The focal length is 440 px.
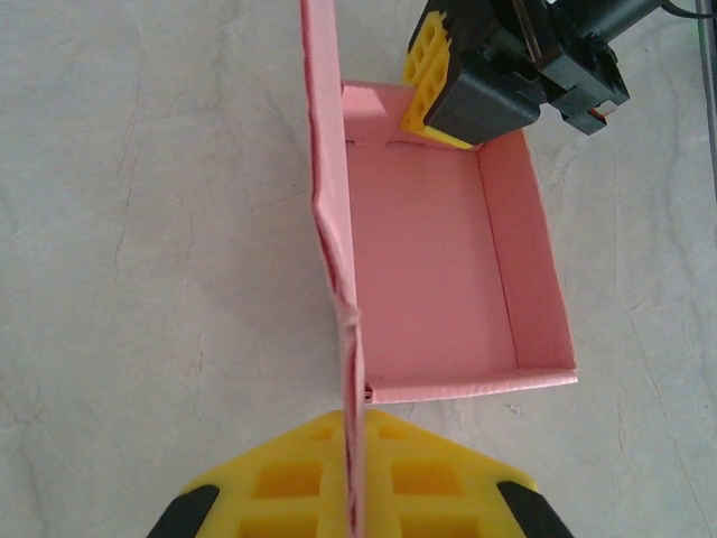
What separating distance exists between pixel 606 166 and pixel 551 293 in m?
0.15

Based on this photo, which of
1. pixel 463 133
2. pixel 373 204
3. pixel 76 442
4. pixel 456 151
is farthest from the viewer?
pixel 456 151

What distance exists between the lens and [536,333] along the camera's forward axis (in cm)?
22.3

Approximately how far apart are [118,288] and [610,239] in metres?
0.29

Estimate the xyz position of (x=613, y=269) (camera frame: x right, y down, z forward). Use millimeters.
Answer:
(170, -1, 284)

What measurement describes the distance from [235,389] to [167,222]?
0.291ft

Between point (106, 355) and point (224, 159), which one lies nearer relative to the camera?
point (106, 355)

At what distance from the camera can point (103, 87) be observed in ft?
0.75

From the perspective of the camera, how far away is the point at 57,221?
0.20 metres

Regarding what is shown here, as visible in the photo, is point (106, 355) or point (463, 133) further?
point (463, 133)

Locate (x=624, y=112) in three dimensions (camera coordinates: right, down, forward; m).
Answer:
(0.204, -0.118, 0.327)

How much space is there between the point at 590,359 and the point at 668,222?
12.7cm

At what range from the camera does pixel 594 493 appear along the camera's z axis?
240 millimetres

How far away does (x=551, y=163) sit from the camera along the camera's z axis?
0.29m

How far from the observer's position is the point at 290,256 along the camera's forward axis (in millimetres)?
230

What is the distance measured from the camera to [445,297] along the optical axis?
236 mm

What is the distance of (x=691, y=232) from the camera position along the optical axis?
0.31 m
